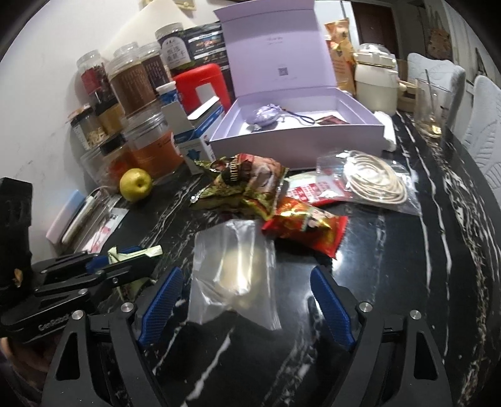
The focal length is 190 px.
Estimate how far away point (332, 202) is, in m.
0.185
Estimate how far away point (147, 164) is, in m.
0.267
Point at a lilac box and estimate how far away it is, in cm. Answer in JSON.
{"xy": [281, 64], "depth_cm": 31.2}
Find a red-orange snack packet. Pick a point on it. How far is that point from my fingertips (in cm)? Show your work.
Where the fingertips would meet: pixel (248, 266), depth ≈ 12.9 cm
Red-orange snack packet: pixel (296, 221), depth ≈ 14.2 cm
Ahead = object depth − fingertip depth = 14.2 − 12.9 = 1.3 cm
Right of the fingertips ≈ 3.7 cm
Down from the fingertips ≈ -3.1 cm
Straight-line distance = √(ahead² + right² + down²) = √(1.3² + 3.7² + (-3.1)²) = 5.0 cm
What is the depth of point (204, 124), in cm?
24.8
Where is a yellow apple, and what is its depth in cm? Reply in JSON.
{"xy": [136, 182], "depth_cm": 25.1}
